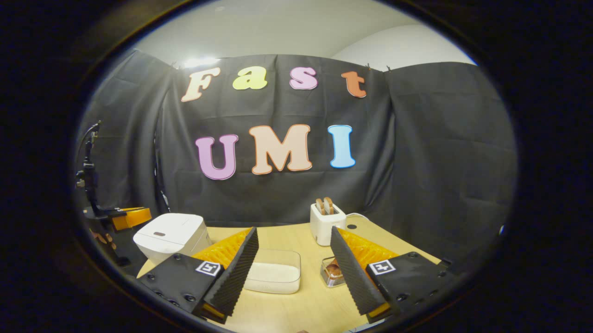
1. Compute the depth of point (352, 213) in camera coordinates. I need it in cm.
90.5 cm
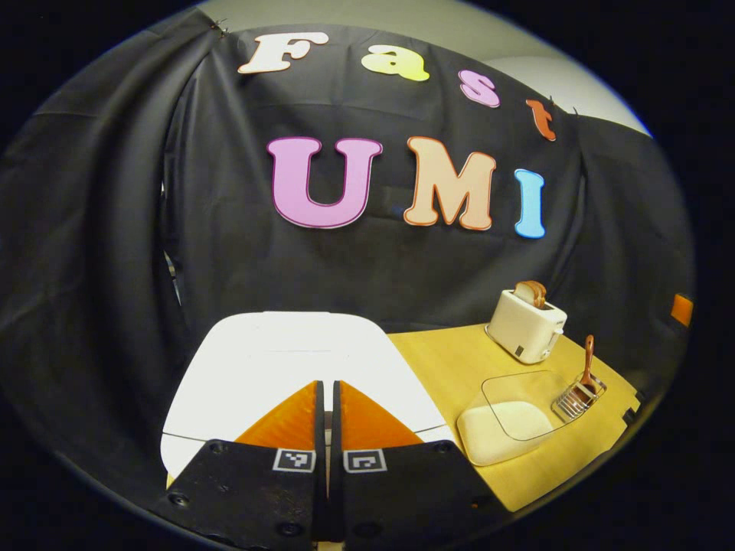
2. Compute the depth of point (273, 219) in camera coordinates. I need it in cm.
60.5 cm
